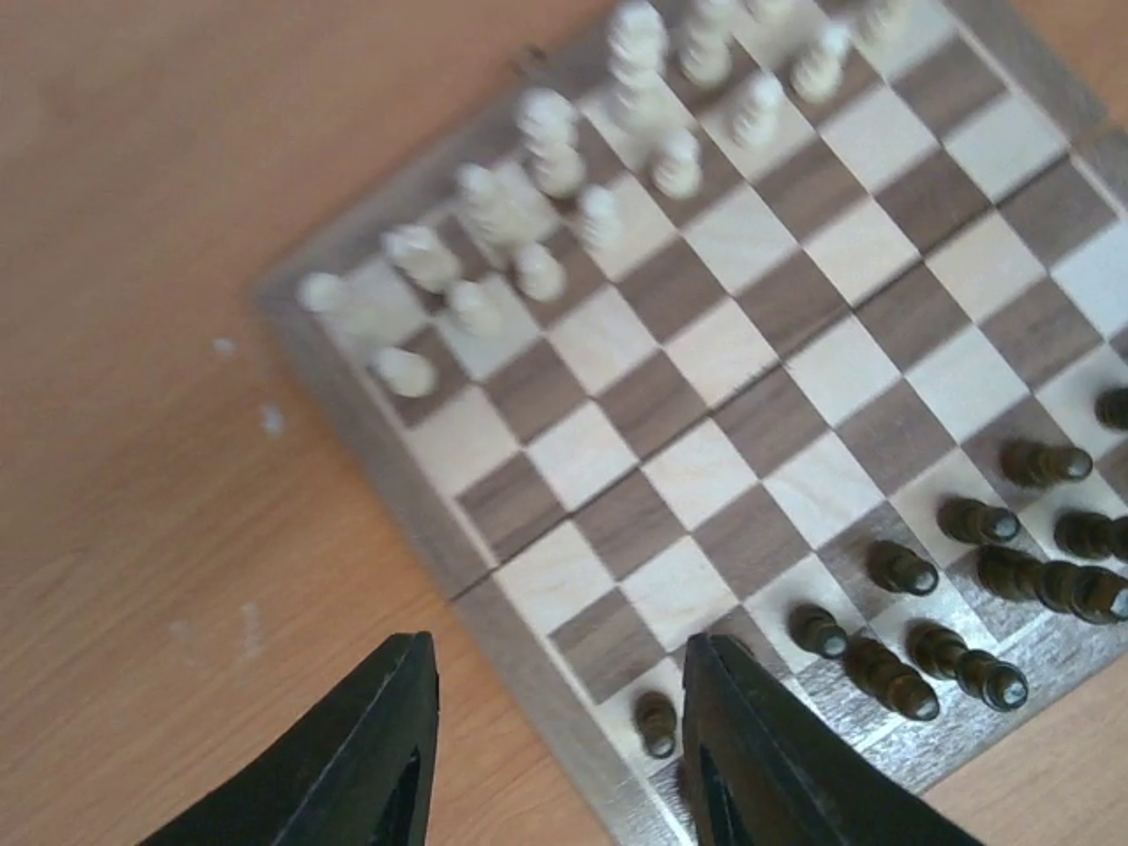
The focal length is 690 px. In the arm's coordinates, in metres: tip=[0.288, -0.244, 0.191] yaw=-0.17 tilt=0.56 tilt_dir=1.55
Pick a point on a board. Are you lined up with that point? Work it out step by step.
Board: pixel (808, 348)
Going straight down, the gripper lands at: (601, 574)
Error right in the picture ≈ 0.073 m
Error up in the picture ≈ 0.078 m
Picture right, in the arm's axes = (cos(yaw), sin(yaw)) = (cos(-0.17), sin(-0.17)) = (0.986, -0.169)
Picture up, in the arm's axes = (-sin(yaw), cos(yaw)) = (0.169, 0.986)
Move = error right × picture right + error up × picture up = 0.073 × (0.986, -0.169) + 0.078 × (0.169, 0.986) = (0.085, 0.065) m
Target = tip + move = (0.288, -0.244) + (0.085, 0.065) = (0.373, -0.179) m
Length of the move = √(0.085² + 0.065²) = 0.107 m
Lined up (within 0.02 m)? 0.107 ≥ 0.02, so no
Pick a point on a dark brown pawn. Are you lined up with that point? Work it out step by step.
Dark brown pawn: pixel (970, 520)
Going straight down, the gripper lands at: (601, 574)
Error right in the picture ≈ 0.116 m
Error up in the picture ≈ 0.019 m
Picture right, in the arm's axes = (cos(yaw), sin(yaw)) = (cos(-0.17), sin(-0.17)) = (0.986, -0.169)
Picture up, in the arm's axes = (-sin(yaw), cos(yaw)) = (0.169, 0.986)
Move = error right × picture right + error up × picture up = 0.116 × (0.986, -0.169) + 0.019 × (0.169, 0.986) = (0.118, -0.001) m
Target = tip + move = (0.288, -0.244) + (0.118, -0.001) = (0.406, -0.245) m
Length of the move = √(0.118² + (-0.001)²) = 0.118 m
Lined up (within 0.02 m)? 0.118 ≥ 0.02, so no
